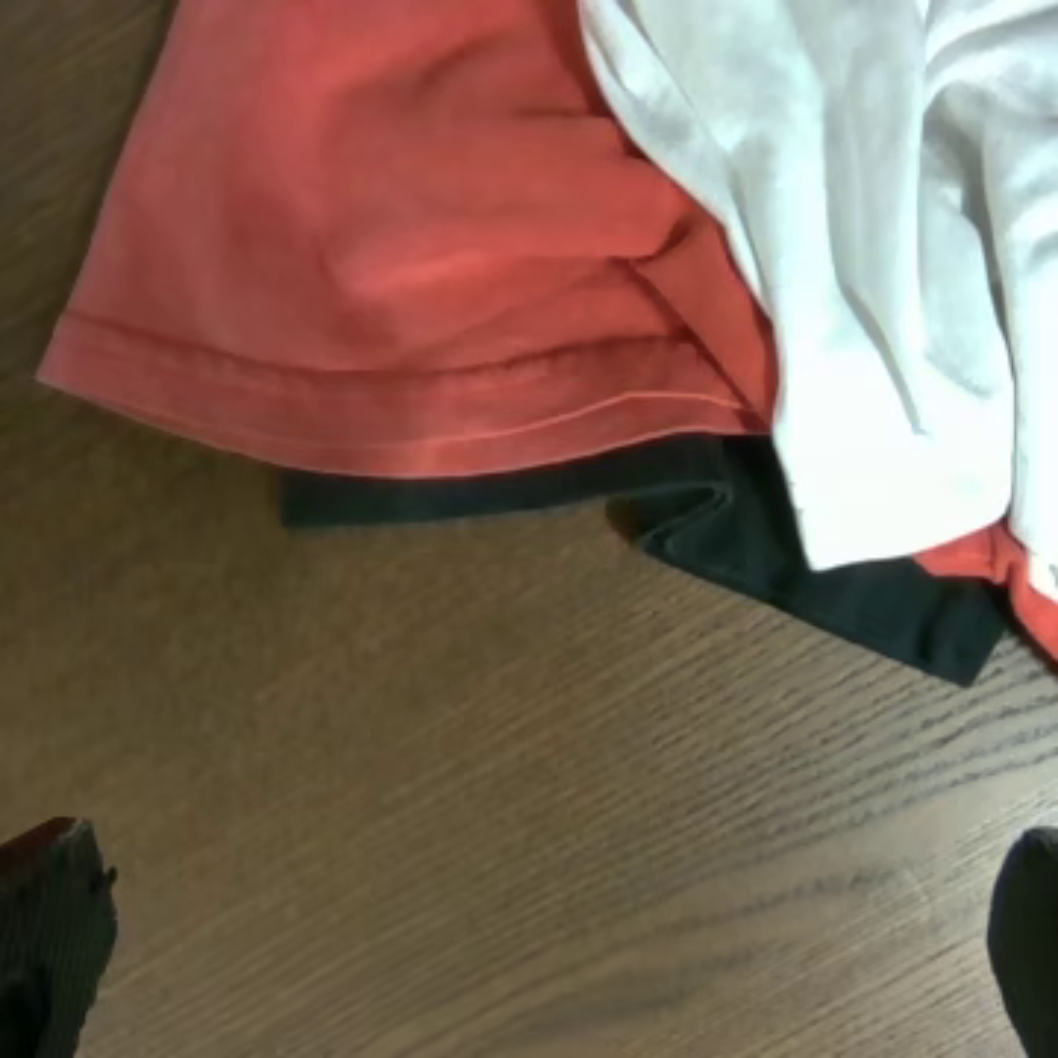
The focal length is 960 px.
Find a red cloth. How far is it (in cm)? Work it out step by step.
Location: (412, 289)
Opposite edges: (95, 238), (721, 238)
Size in the image = 721 − 95 = 626 px
Actual size ≈ 13.0 cm
Depth = focal length × actual size / size in the image = 960 × 13.0 / 626 = 19.9 cm
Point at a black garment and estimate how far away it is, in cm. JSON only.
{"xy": [692, 489], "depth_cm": 19.5}
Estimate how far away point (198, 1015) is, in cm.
21.3
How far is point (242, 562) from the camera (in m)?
0.207
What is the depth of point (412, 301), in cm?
19.7
